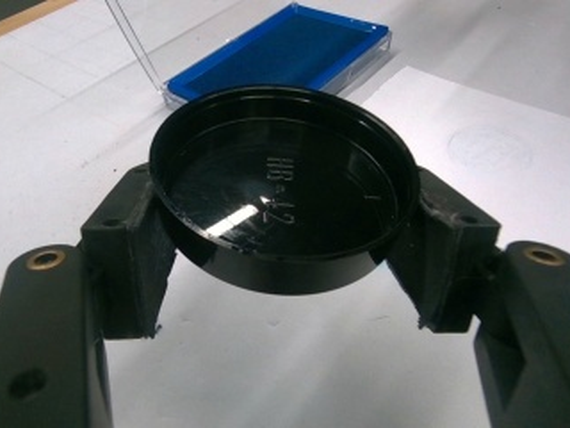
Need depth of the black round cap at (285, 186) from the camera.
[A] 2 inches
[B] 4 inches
B
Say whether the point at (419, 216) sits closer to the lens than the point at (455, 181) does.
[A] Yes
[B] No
A
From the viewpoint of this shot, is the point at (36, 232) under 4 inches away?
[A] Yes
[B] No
B
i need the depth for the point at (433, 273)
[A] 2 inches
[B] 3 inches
B
